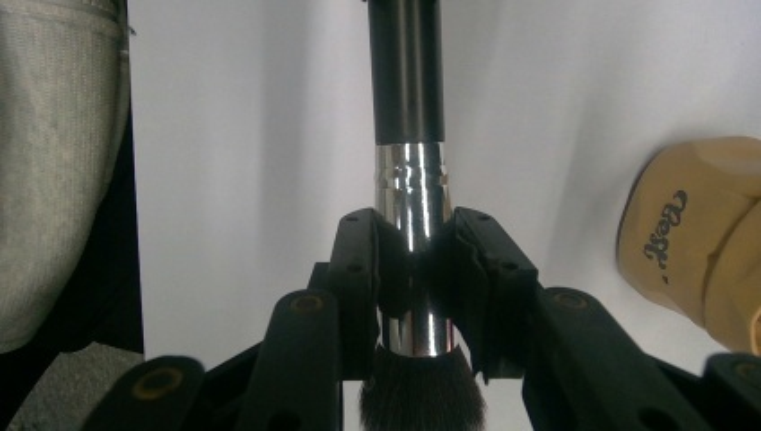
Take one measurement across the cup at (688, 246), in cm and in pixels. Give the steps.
Actual span ≈ 7.7 cm
Endpoints: (688, 140), (688, 316)
Apparent span = 316 - 140 = 176 px
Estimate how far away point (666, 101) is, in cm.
18.6
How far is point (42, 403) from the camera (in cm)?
105.7
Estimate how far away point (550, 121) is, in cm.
18.5
